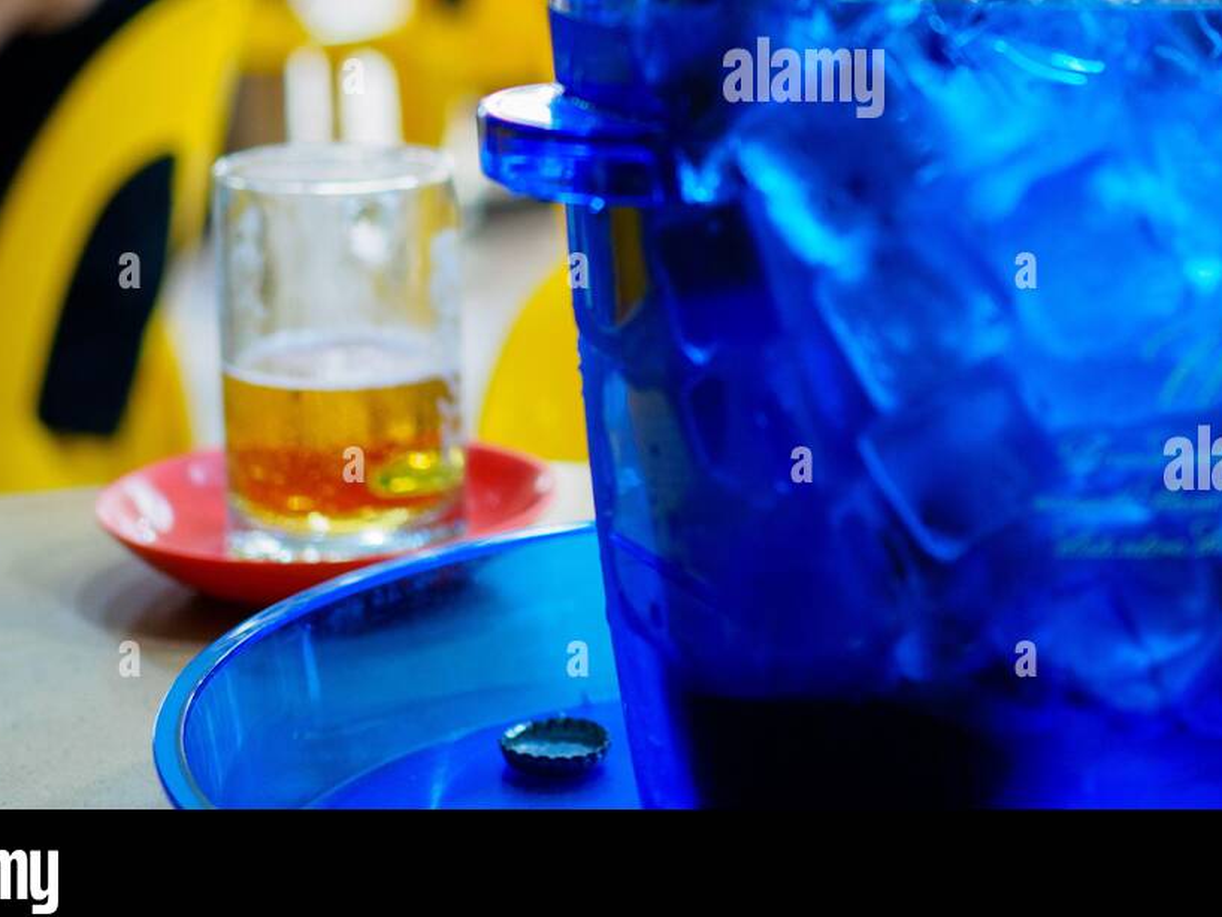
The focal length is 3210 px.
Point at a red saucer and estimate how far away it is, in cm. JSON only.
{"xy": [200, 518], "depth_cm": 101.9}
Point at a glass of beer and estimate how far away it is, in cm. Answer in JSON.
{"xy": [339, 350], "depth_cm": 100.1}
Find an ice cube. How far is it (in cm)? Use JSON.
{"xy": [959, 463], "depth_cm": 66.1}
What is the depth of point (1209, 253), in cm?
65.4
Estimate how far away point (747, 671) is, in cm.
68.9
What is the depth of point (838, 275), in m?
0.660
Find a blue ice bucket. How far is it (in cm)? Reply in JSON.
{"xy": [1067, 372], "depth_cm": 65.5}
